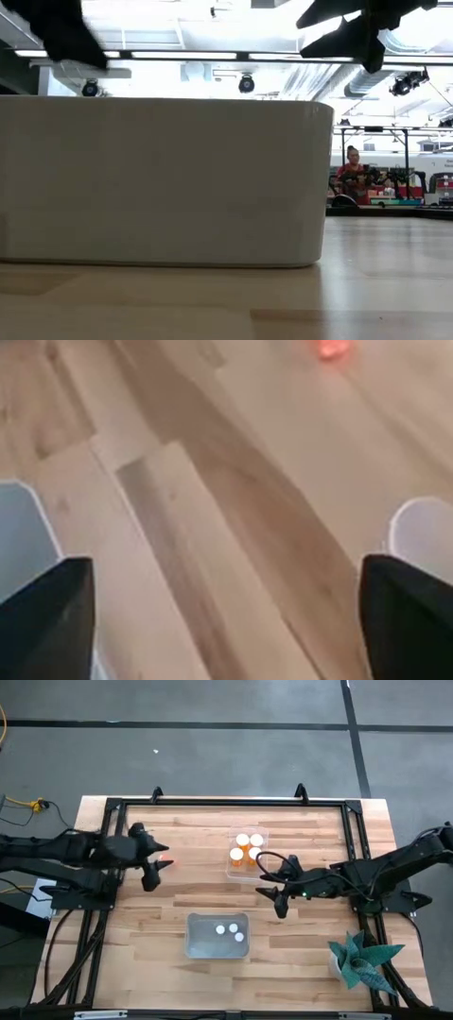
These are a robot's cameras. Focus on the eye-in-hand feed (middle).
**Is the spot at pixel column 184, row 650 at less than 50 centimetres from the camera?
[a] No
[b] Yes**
b

